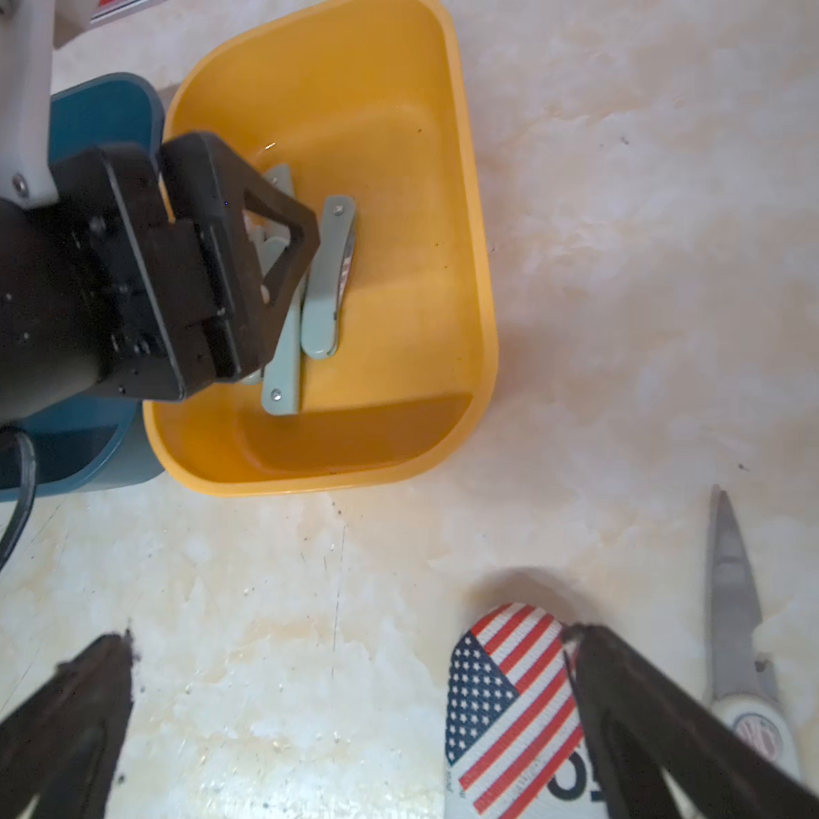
Input: What's the fingertip-to-target distance if the target is the yellow plastic tub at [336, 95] (centimetres)? Leave out the unit.
Output: 30.7
